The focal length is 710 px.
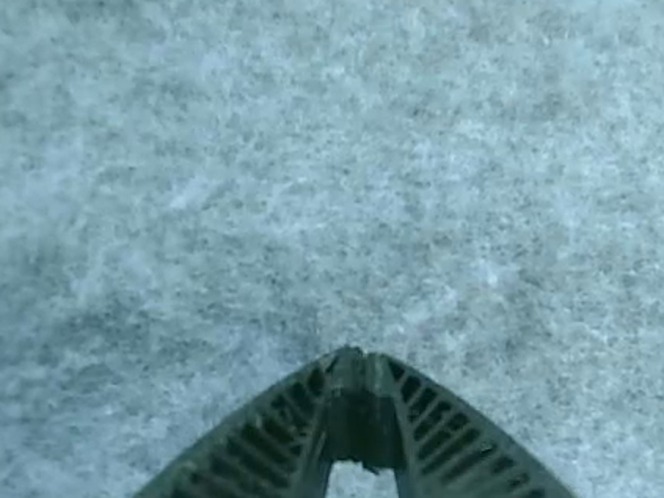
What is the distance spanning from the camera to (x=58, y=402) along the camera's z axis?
139 mm

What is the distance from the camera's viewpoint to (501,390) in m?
0.147

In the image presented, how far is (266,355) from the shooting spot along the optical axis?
14.4 cm

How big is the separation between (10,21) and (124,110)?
3.0 centimetres

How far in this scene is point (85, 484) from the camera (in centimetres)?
13.6

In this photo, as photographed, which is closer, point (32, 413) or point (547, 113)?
point (32, 413)

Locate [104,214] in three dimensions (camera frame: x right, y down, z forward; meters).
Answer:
(-0.045, -0.007, 0.148)

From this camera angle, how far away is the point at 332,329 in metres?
0.146

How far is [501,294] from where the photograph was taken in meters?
0.151

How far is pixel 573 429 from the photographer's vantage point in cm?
14.7

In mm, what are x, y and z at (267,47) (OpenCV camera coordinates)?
(-14, -45, 159)

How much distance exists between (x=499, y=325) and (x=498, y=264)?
13 millimetres

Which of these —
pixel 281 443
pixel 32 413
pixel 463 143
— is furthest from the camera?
pixel 463 143

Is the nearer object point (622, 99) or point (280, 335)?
point (280, 335)

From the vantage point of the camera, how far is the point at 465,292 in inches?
5.94

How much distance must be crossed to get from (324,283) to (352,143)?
32 mm

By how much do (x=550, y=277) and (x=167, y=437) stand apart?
0.086 meters

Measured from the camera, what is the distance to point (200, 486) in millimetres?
92

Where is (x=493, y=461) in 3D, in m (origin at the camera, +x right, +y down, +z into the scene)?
(0.022, 0.029, 0.095)

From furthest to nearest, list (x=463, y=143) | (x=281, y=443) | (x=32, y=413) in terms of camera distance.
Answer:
(x=463, y=143)
(x=32, y=413)
(x=281, y=443)

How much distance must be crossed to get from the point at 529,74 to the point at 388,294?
6.4cm

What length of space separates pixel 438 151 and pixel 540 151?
0.081ft

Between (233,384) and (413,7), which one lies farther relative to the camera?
(413,7)
